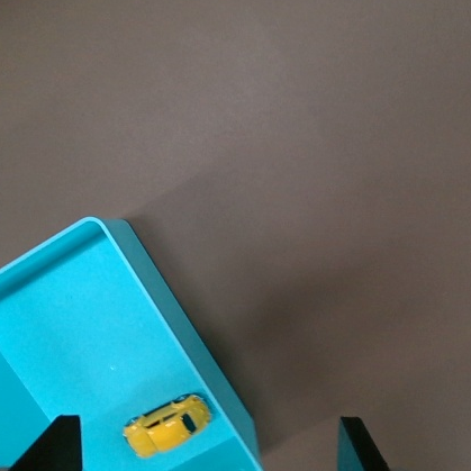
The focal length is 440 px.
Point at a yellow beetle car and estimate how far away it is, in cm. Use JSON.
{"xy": [166, 426], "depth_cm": 49.6}
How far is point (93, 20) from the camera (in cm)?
45.3
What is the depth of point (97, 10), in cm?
45.1
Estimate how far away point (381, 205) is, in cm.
48.3
